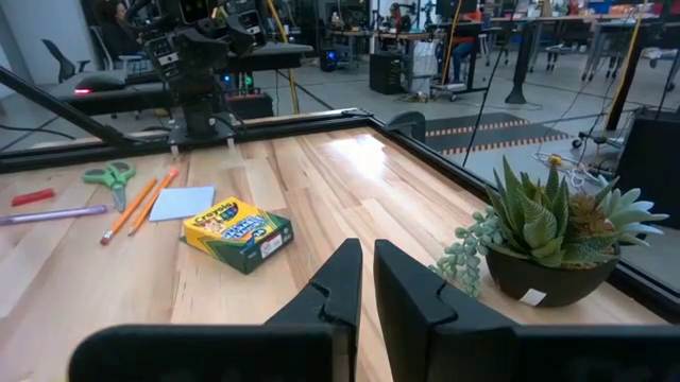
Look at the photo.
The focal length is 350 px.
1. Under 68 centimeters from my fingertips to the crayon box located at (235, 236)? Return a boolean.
true
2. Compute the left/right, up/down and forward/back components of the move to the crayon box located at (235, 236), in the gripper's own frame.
11.9 centimeters to the left / 11.4 centimeters down / 22.9 centimeters forward
